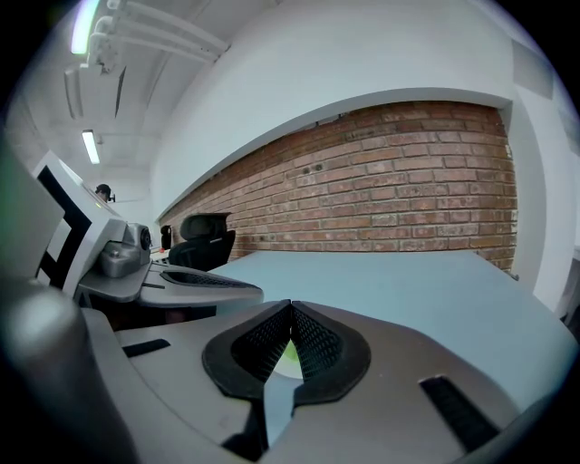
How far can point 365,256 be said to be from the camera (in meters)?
0.537

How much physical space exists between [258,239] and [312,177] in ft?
1.764

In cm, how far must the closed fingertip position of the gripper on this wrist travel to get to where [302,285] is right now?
33.3

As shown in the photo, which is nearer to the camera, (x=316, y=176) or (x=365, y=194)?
(x=365, y=194)

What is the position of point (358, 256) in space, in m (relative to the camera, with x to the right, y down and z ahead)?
(0.299, 0.108, 0.566)

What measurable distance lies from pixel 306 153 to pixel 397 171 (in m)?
0.438

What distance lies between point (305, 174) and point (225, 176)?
2.333ft

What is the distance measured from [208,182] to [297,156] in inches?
37.08

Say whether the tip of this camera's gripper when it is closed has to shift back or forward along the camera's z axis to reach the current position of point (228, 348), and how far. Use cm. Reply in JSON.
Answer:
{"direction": "back", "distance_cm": 5.9}

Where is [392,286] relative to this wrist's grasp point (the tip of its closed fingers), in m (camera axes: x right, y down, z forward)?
(0.284, 0.097, 0.200)

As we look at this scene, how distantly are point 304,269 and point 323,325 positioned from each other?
473mm

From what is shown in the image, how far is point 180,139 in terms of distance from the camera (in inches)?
46.08

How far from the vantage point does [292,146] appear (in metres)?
0.679

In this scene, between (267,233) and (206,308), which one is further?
(267,233)

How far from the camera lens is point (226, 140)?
0.759 m

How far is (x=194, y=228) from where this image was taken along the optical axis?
24.98 inches

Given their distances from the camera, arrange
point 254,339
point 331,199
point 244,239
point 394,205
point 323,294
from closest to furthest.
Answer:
1. point 254,339
2. point 323,294
3. point 394,205
4. point 331,199
5. point 244,239

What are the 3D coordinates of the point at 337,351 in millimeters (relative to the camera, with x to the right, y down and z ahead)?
(24, 62, 56)

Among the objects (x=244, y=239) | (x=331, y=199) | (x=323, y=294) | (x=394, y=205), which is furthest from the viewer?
(x=244, y=239)

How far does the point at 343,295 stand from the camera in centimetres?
32.6

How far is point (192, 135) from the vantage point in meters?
1.002

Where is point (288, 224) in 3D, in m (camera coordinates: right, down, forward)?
(-0.013, -0.043, 0.782)

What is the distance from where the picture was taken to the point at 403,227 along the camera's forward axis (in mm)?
486

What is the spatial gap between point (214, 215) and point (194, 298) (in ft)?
2.308

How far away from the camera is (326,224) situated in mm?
666

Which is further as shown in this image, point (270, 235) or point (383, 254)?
point (270, 235)

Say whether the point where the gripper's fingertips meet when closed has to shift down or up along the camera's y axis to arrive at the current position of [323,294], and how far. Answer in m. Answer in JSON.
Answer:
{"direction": "down", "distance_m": 0.118}
